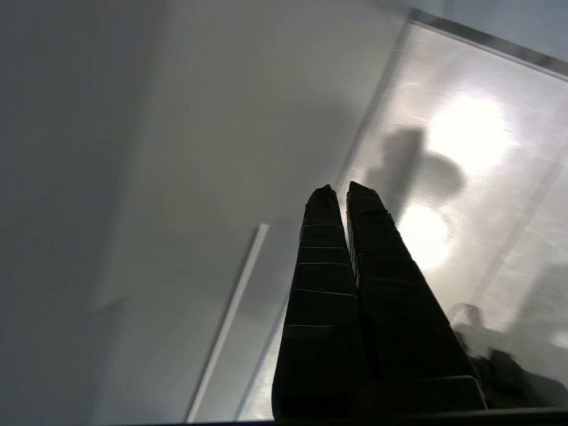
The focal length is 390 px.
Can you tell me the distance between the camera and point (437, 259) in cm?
84.8

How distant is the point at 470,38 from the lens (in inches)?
28.95

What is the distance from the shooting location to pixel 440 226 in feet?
2.725

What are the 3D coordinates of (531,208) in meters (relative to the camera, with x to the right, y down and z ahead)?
(0.509, -0.010, 0.752)

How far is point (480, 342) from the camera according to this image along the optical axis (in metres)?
0.847

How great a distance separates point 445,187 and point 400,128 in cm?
16.1

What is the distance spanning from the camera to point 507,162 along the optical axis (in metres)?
0.753

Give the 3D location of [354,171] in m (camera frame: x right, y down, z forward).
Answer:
(0.161, -0.096, 0.878)

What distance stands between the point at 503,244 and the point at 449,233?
112 millimetres

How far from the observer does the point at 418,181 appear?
2.723ft

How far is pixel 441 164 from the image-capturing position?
804 millimetres

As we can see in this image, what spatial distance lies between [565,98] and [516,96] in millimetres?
86

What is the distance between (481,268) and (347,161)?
38.4cm

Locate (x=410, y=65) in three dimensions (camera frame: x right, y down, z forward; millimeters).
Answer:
(263, -308, 787)

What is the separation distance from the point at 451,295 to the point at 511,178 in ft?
0.948

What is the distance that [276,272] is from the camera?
0.689 meters

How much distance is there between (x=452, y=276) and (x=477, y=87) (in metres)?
0.408

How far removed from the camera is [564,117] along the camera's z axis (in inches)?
27.48
